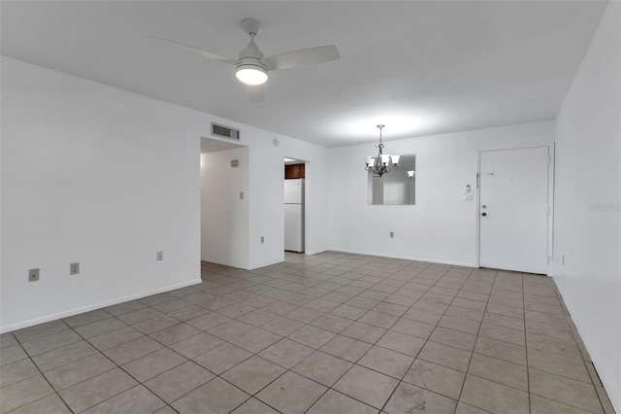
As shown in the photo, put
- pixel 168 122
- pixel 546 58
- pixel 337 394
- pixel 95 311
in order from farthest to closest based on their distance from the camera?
1. pixel 168 122
2. pixel 95 311
3. pixel 546 58
4. pixel 337 394

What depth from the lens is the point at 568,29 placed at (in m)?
2.13

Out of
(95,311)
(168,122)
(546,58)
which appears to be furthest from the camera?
(168,122)

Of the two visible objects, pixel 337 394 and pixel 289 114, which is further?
pixel 289 114

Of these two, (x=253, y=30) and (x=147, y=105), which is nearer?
(x=253, y=30)

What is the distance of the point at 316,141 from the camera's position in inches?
241

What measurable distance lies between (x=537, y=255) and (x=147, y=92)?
5946 mm

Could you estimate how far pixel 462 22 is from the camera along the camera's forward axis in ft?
6.74

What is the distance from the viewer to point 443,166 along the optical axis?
5383 mm

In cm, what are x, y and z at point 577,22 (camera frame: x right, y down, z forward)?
(187, -128, 205)

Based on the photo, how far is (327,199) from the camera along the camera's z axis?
6.88m

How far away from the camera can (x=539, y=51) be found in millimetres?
2438

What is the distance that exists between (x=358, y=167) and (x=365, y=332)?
4309 mm

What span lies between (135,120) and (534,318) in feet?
15.9

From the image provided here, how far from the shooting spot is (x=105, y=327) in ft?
8.95

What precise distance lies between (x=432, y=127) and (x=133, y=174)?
14.7 ft

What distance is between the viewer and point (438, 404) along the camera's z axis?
1715 millimetres

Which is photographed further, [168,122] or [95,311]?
[168,122]

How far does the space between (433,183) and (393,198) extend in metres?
0.86

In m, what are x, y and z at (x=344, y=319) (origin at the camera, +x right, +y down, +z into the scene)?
(0.35, 1.13, 2.95)

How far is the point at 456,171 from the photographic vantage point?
5.25 meters

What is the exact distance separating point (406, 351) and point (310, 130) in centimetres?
384

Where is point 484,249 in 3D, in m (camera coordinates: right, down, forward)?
(2.99, 0.72, 5.04)
